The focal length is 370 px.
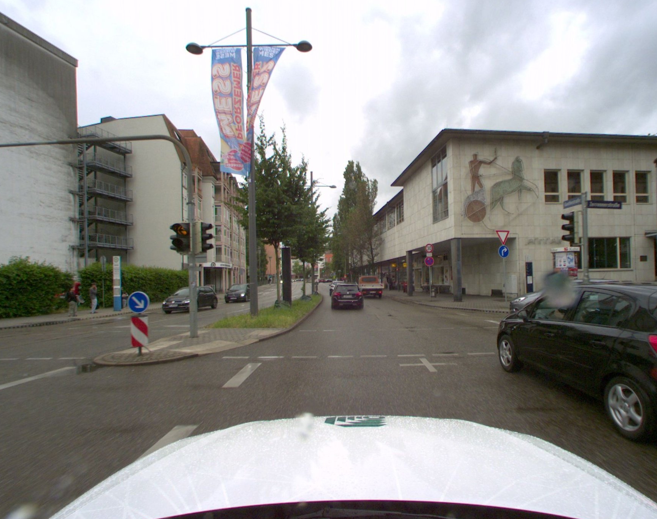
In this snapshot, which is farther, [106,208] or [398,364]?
[106,208]

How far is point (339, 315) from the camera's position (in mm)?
16851

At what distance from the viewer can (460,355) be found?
707 cm

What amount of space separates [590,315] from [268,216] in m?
13.8

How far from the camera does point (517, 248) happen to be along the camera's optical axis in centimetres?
2192

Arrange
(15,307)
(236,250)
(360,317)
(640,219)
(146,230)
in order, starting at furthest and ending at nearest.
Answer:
(236,250) > (146,230) > (640,219) > (15,307) > (360,317)

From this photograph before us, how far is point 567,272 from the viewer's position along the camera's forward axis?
1955 centimetres

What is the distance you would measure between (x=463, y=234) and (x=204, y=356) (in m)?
17.9

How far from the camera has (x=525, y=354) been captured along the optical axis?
512cm

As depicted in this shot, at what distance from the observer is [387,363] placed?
6628 millimetres

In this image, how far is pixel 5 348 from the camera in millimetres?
9850

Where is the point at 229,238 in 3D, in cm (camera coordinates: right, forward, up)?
(-1479, 5711, 302)

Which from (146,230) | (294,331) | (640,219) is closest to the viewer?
(294,331)

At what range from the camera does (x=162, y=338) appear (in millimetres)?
10056

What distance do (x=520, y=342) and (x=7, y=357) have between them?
410 inches

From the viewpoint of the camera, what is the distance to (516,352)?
540 cm

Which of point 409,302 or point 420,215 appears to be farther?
point 420,215

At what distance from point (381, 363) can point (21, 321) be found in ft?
65.3

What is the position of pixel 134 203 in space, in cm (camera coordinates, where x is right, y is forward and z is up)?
(-2339, 4671, 658)

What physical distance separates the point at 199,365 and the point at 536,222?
21.9 metres

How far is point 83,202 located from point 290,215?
44.7 m

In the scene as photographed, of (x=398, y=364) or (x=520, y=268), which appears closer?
(x=398, y=364)

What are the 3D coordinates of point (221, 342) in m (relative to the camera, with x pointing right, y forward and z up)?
(-2.60, 9.18, -2.03)
